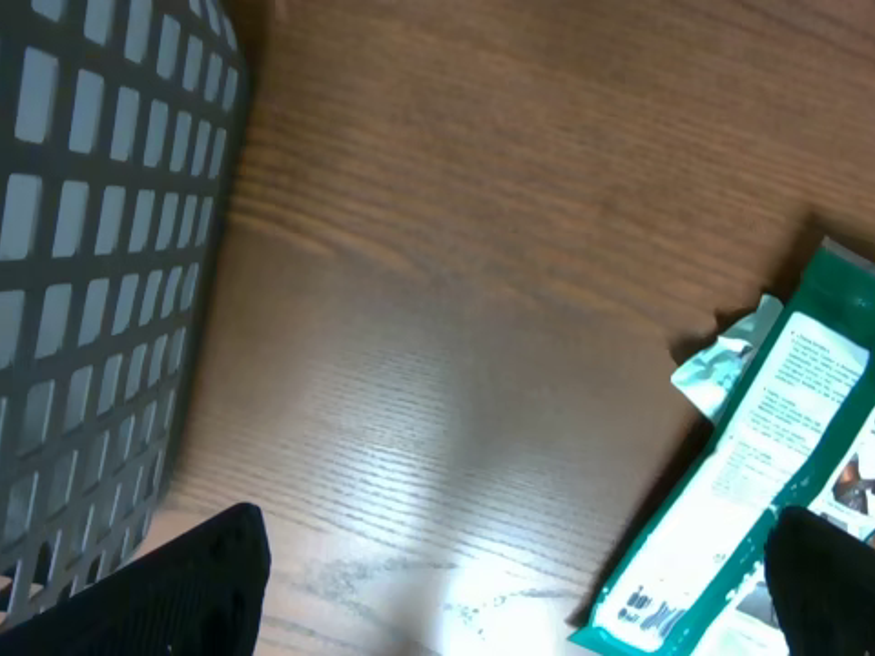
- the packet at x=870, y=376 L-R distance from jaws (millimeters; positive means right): 207
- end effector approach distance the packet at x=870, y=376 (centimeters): 22
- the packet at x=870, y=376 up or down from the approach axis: down
